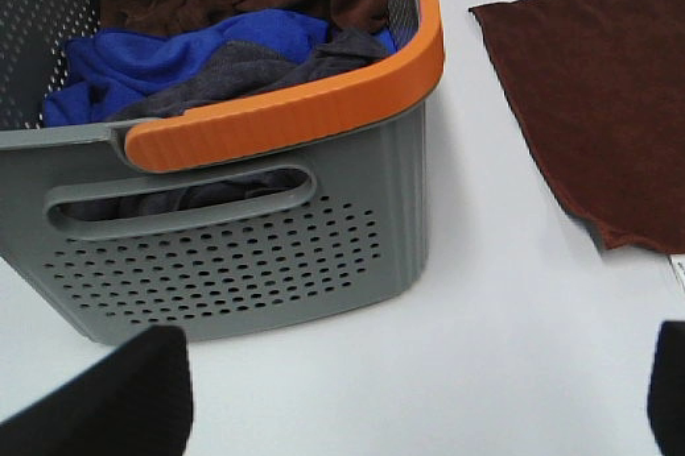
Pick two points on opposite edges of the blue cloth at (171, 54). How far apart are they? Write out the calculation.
Actual size ~ 18.2 cm
Endpoints: (66, 85), (307, 15)
Apparent size = sqrt((307 - 66)**2 + (85 - 15)**2) = 251 px
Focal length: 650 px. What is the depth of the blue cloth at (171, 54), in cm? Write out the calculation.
Depth = focal length * actual size / apparent size = 650 * 18.2 / 251 = 47.1 cm
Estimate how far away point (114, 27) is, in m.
0.53
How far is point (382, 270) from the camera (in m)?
0.39
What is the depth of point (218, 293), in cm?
36.4
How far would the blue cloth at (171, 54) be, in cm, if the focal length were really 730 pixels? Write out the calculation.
Depth = focal length * actual size / apparent size = 730 * 18.2 / 251 = 52.9 cm
